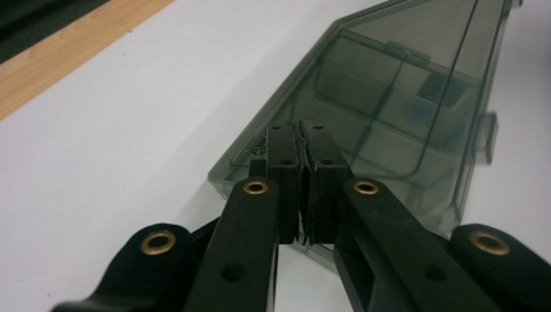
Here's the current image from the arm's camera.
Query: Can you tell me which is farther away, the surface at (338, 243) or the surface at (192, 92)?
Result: Of the surface at (338, 243) and the surface at (192, 92), the one farther from the camera is the surface at (192, 92).
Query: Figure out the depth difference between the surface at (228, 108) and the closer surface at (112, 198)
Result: The surface at (228, 108) sits deeper in the scene than the surface at (112, 198), by 5.2 centimeters.
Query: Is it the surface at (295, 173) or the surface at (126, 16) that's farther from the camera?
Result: Between the surface at (295, 173) and the surface at (126, 16), the greater distance from the camera belongs to the surface at (126, 16).
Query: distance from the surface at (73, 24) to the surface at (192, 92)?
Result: In the real scene, the surface at (73, 24) and the surface at (192, 92) are separated by 21.7 centimeters, point to point.
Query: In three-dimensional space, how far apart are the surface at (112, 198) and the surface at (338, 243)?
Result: The straight-line distance between the surface at (112, 198) and the surface at (338, 243) is 18.9 centimeters.
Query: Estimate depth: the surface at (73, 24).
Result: The camera's distance to the surface at (73, 24) comes out to 34.9 centimeters.
